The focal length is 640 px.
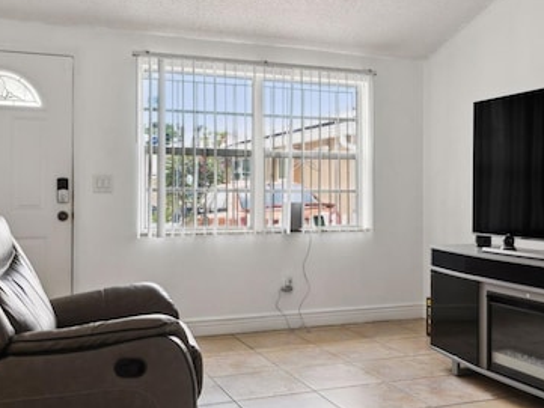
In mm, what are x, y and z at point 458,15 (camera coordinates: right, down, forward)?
(1398, -1409, 4711)

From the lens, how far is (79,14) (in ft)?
14.1

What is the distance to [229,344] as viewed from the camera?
14.8ft

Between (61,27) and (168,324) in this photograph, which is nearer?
(168,324)

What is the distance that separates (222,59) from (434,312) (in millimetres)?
2356

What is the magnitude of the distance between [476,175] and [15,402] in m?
2.82

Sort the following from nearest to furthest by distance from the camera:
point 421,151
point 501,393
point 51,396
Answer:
point 51,396, point 501,393, point 421,151

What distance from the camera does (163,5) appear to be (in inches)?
168

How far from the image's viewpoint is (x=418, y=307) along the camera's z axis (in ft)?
17.7

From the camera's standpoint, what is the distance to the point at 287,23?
15.1 feet

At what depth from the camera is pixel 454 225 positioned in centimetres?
500

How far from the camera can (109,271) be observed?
4.49m

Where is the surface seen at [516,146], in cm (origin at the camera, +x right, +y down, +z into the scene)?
(136, -32, 352)

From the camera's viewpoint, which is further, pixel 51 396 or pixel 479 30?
pixel 479 30

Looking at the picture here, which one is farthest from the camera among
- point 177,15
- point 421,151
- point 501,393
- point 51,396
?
point 421,151

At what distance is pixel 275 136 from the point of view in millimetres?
4910

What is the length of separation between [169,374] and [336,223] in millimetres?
3044

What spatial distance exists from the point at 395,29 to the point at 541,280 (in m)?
2.51

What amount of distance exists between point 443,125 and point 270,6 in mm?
1750

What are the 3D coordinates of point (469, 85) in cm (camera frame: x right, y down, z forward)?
(151, -91, 483)

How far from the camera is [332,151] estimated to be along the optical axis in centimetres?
511

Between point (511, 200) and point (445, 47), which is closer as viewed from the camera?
point (511, 200)

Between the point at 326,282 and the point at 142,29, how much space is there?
2.37 meters
